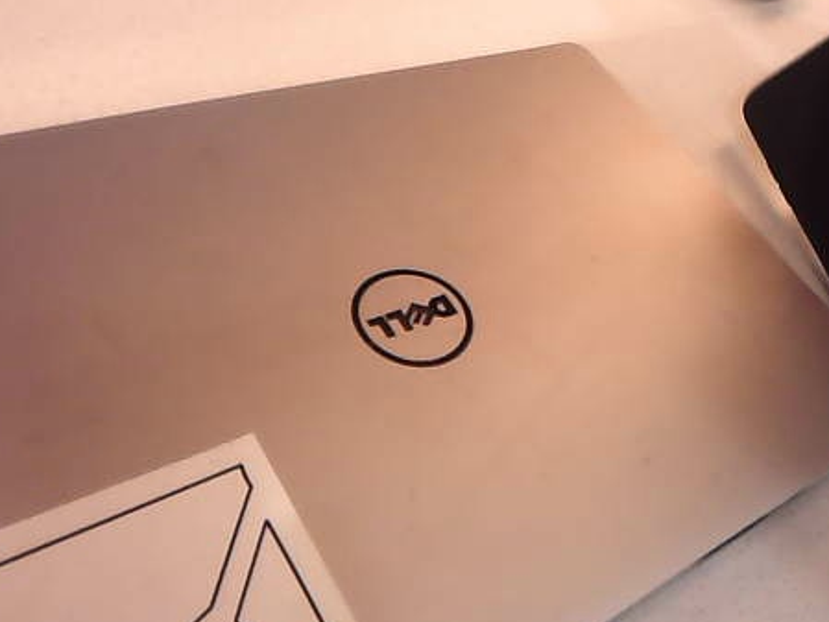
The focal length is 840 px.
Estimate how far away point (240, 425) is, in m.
0.235
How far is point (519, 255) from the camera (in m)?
0.305
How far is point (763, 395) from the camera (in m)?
0.299
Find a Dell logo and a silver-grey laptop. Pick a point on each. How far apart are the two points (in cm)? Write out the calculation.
Dell logo: pixel (410, 312), depth ≈ 27.6 cm
Silver-grey laptop: pixel (521, 364), depth ≈ 27.6 cm
Gap across the image ≈ 4.0 cm
Depth gap = 27.6 − 27.6 = 0.0 cm
Distance = √(gap across the image² + depth gap²) = √(4.0² + 0.0²) = 4.0 cm
